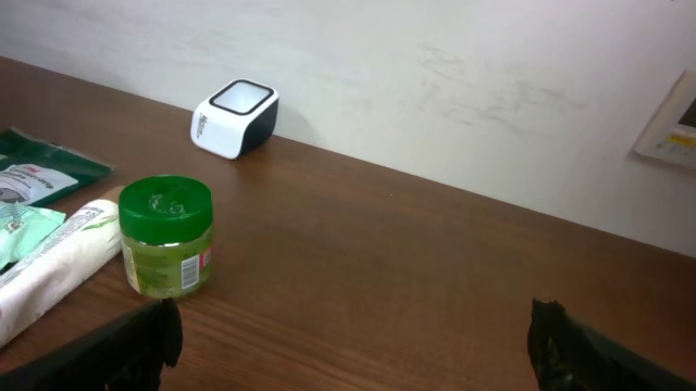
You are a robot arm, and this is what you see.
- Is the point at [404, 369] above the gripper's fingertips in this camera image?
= no
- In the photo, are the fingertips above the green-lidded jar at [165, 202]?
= no
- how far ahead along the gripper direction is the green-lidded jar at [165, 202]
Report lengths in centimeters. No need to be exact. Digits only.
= 17
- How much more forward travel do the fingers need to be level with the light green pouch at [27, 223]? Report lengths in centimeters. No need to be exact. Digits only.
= 16
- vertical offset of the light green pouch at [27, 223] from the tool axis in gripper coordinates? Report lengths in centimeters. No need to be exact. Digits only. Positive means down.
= 6
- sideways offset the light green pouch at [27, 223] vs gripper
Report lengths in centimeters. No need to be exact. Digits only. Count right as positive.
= -25
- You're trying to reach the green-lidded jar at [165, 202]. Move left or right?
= left
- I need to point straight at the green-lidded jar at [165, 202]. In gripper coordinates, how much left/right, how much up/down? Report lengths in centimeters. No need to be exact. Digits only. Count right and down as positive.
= -14, 5
